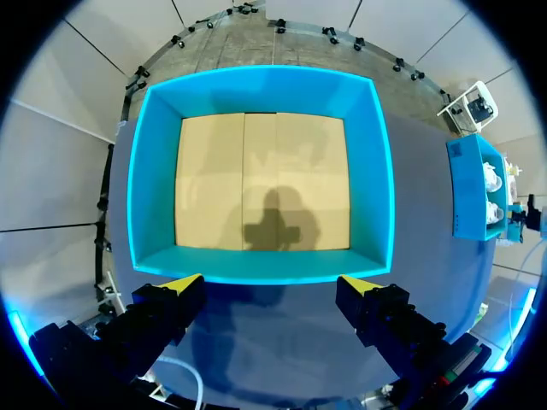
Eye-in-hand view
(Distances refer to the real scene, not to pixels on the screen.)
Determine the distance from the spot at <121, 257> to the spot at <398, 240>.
approx 69.2 centimeters
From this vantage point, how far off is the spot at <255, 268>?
I'd say 23.8 centimeters.
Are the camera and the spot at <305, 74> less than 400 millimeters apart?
Yes.
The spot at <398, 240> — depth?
Depth: 34.5 centimeters.
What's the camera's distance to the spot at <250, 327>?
34.2 centimeters.
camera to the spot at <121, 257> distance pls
Looks like 33.9 centimeters.
